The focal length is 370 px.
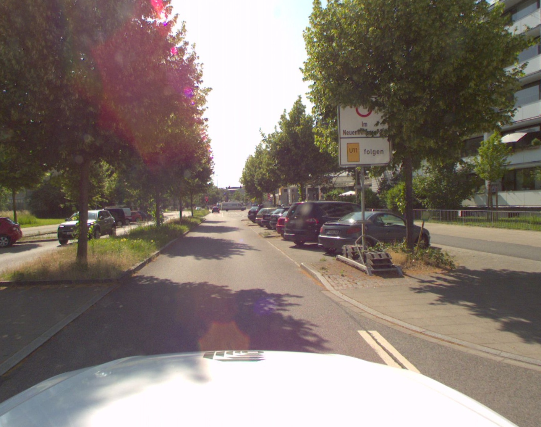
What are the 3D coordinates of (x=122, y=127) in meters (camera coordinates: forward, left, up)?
(7.38, 3.10, 1.76)

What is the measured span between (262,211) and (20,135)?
69.2 feet

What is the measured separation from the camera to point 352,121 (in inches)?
346

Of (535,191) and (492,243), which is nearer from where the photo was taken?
(492,243)

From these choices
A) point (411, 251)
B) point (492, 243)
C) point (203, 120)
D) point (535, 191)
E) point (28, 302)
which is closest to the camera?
point (28, 302)

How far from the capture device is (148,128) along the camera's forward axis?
8.62m

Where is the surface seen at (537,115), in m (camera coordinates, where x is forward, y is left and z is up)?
(24.15, -15.70, 5.78)

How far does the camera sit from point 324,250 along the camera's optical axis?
12.4 metres

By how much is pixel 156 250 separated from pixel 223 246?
123 inches

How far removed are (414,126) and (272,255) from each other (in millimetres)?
5058

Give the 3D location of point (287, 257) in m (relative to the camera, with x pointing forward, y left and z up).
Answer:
(10.86, -0.40, -1.25)

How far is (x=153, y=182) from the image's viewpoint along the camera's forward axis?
18216mm

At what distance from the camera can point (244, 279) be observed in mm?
7512

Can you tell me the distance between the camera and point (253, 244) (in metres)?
14.6

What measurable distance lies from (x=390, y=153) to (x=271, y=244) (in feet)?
21.9

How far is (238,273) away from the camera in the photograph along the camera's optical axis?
817 cm

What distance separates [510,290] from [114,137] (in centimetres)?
780

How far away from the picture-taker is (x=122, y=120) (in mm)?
7702

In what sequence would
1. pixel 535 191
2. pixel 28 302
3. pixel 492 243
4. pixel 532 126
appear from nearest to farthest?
pixel 28 302
pixel 492 243
pixel 535 191
pixel 532 126

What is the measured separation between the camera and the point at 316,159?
67.1 feet

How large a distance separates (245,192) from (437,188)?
23.0m

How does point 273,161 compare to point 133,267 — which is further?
point 273,161

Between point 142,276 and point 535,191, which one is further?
point 535,191
